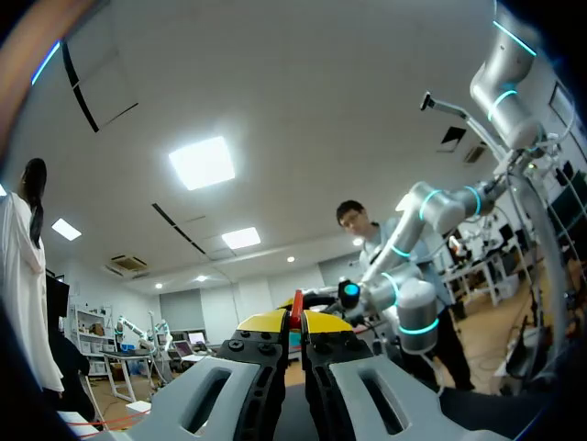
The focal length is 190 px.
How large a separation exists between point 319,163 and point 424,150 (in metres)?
1.840

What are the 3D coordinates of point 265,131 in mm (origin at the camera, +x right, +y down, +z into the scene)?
(-317, -926, 1708)

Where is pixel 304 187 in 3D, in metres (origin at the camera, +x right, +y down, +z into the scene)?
(0.094, -0.547, 2.660)

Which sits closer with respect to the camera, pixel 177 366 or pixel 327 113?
pixel 327 113

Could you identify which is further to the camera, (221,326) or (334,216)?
(221,326)

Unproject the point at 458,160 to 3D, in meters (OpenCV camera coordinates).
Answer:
(3.476, -1.458, 2.967)

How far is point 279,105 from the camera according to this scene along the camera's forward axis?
4.877 feet

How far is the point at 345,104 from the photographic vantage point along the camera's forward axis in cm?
161.4

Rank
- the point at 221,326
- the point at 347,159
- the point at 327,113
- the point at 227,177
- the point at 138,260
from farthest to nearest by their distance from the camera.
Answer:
the point at 221,326, the point at 138,260, the point at 347,159, the point at 227,177, the point at 327,113

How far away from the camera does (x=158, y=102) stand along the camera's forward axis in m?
1.018

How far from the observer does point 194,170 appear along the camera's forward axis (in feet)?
5.701

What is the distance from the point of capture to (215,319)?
440.5 centimetres

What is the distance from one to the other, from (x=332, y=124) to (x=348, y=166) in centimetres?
79.6

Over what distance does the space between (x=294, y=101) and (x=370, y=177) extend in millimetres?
1807

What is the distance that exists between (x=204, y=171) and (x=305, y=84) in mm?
1315

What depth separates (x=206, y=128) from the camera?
1453 millimetres

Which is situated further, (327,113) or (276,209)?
(276,209)

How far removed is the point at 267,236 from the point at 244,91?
2.656 meters

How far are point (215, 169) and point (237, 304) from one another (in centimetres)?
384.8

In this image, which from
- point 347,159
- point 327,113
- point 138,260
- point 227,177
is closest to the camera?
point 327,113

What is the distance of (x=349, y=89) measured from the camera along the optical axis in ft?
4.797

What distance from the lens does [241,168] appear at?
203.2cm

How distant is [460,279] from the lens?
2.176 m
